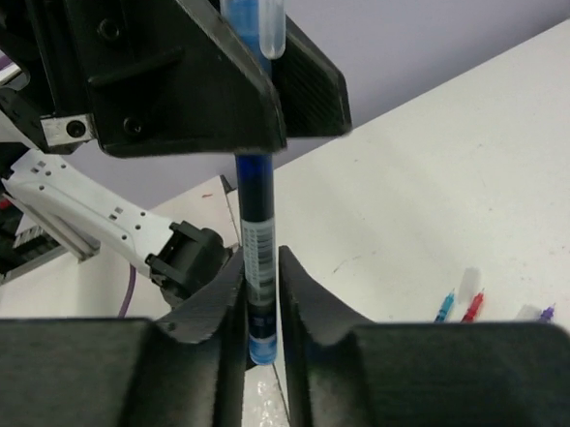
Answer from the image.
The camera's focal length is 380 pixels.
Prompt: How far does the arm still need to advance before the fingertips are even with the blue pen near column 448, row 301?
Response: approximately 0.098 metres

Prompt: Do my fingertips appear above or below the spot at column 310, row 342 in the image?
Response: above

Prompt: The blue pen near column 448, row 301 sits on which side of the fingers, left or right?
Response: right

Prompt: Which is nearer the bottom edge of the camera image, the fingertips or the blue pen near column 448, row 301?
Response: the blue pen near column 448, row 301

